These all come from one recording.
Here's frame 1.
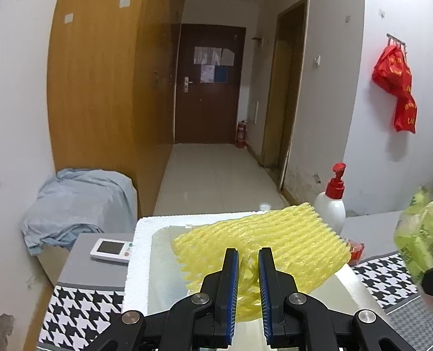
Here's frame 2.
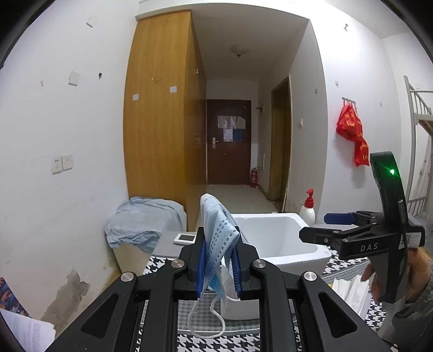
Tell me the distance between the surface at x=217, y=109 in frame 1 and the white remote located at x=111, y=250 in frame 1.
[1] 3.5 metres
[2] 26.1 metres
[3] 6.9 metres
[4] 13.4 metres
[1] 3.5 metres
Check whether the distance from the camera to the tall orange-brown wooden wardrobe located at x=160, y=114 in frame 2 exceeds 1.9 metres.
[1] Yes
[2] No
[2] No
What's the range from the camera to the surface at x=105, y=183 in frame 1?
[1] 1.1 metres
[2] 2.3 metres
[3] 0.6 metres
[1] 1.1 metres
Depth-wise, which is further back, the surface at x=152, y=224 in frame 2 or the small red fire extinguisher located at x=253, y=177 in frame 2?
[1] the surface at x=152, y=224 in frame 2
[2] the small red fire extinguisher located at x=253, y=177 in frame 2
[2] the small red fire extinguisher located at x=253, y=177 in frame 2
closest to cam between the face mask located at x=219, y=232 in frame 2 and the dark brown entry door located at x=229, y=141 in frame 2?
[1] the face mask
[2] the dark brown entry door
[1] the face mask
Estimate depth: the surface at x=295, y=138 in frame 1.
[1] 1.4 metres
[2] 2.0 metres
[2] 2.0 metres
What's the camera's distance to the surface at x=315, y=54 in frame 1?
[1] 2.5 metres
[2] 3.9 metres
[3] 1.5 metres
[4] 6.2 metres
[3] 1.5 metres
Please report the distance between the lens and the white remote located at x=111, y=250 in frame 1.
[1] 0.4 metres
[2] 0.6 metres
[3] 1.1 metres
[1] 0.4 metres
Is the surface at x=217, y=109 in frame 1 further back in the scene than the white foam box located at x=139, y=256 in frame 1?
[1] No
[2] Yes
[2] Yes
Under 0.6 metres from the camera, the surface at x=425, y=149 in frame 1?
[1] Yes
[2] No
[2] No
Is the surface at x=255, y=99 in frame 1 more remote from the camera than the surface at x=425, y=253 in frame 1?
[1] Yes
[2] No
[1] Yes
